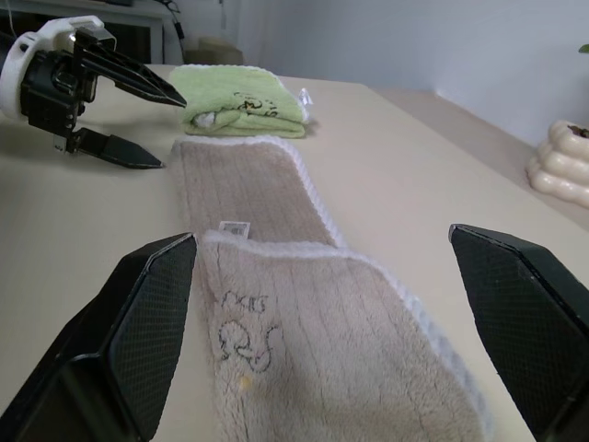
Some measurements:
When you look at this picture and think about how far things are from the camera, which would you say is nearer, the spot at x=326, y=184 or the spot at x=84, y=320?
the spot at x=84, y=320
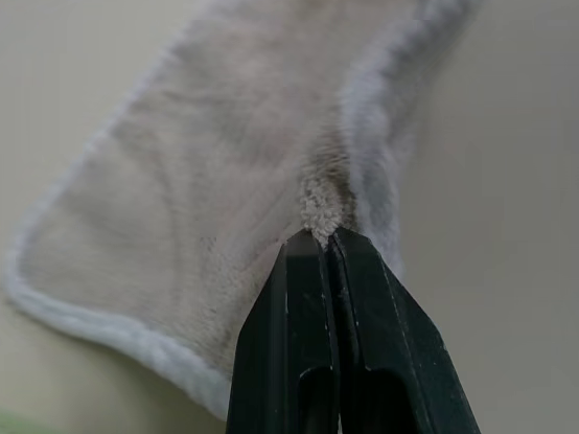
When you look at this picture and think about how far things are from the camera, which would you say is nearer, the spot at x=38, y=210 or the spot at x=404, y=336?
the spot at x=404, y=336
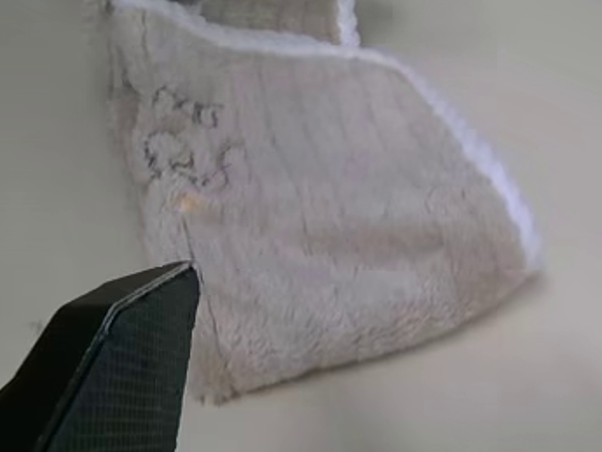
When you look at this picture and think about how far things are from the camera, which would you say is nearer, the spot at x=314, y=363 or the spot at x=119, y=215?
the spot at x=314, y=363
